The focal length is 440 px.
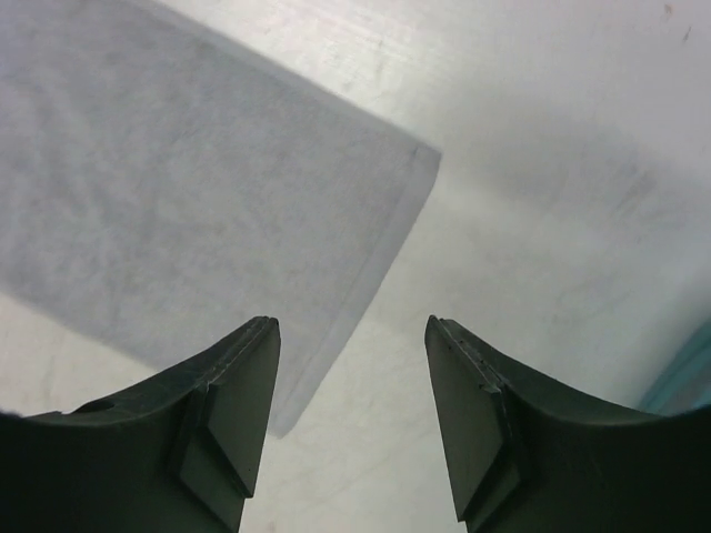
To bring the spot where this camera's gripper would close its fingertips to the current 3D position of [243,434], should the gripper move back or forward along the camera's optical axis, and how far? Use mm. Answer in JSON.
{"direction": "back", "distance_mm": 44}

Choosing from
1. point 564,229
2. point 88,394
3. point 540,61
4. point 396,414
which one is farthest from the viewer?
point 88,394

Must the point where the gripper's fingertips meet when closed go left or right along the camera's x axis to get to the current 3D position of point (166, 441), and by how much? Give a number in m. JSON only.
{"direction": "left", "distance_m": 0.024}

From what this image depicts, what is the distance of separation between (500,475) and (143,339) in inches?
13.05

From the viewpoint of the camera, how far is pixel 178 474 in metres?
0.07

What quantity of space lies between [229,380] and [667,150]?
0.27 metres

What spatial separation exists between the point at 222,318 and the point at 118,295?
85 mm

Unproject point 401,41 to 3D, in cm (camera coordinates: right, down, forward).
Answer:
(2.7, -12.6, 24.6)

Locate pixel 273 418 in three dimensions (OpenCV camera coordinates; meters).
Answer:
(-0.064, 0.124, 0.354)

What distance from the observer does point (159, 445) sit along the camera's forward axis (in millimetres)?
61

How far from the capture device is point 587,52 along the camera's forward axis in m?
0.23

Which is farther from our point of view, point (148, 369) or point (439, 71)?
point (148, 369)

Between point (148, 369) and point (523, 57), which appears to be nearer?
point (523, 57)

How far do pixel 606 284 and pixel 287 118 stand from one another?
0.743 ft

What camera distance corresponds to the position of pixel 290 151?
277 millimetres

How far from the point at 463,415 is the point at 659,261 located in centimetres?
23.3

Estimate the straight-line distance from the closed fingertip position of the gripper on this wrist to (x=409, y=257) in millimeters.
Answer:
148

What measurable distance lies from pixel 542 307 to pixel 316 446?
0.21 meters

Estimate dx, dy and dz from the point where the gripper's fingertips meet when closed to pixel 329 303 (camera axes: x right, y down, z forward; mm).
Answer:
(-14, 9, 161)

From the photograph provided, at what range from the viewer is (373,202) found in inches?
11.04

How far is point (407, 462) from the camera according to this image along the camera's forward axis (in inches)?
13.76

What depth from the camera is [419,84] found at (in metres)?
0.25

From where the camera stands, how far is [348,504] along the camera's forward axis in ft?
1.23

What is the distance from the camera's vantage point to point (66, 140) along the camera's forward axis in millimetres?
296

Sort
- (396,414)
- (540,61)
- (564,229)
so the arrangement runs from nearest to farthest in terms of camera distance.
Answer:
(540,61)
(564,229)
(396,414)

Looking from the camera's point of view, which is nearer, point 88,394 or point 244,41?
point 244,41

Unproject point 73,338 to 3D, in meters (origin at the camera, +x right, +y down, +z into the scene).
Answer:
(-0.230, 0.060, 0.357)
